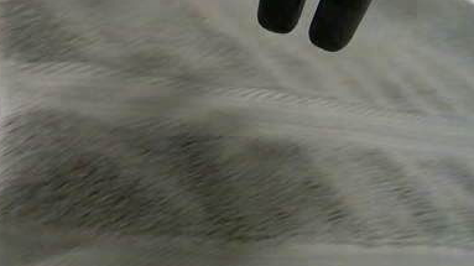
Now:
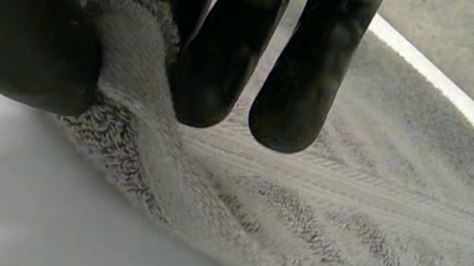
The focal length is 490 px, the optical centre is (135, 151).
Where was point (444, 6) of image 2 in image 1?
out of view
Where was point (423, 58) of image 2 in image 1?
out of view
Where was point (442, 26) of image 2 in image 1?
out of view
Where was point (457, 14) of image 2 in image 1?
out of view
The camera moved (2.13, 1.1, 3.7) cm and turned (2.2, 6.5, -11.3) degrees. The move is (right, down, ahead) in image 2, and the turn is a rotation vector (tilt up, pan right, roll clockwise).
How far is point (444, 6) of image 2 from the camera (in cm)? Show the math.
Match in image 1: out of view, so can't triangulate
Depth ≈ 65.1 cm
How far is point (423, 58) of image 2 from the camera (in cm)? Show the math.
Match in image 1: out of view, so can't triangulate
Depth ≈ 66.1 cm
